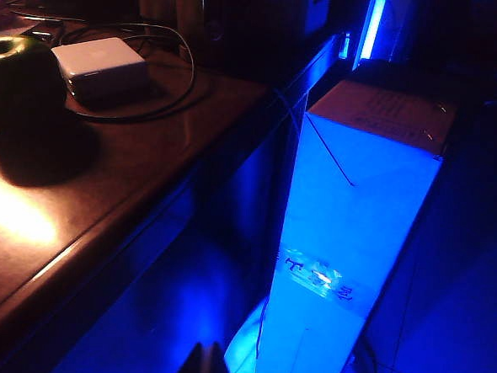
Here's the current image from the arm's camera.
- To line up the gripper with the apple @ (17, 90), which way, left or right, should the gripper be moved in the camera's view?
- Left
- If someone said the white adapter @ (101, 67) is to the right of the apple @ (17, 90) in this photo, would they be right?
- Yes
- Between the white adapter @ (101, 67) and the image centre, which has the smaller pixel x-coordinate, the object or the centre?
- The object
